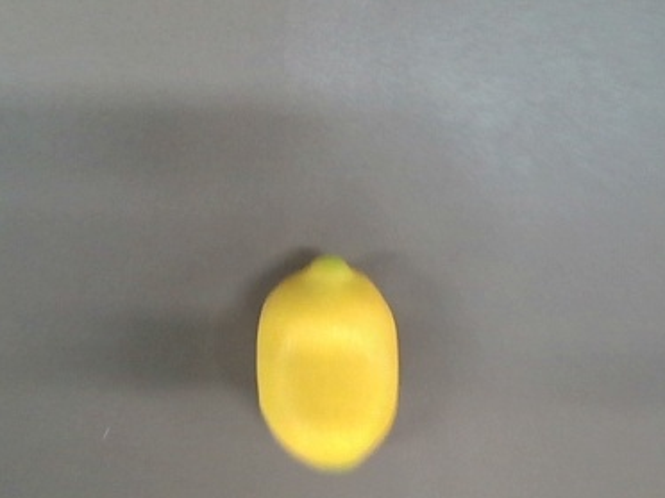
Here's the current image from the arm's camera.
Do you see a lemon anywhere? Answer yes or no.

Yes

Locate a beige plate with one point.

I can't tell, because I don't see any beige plate.

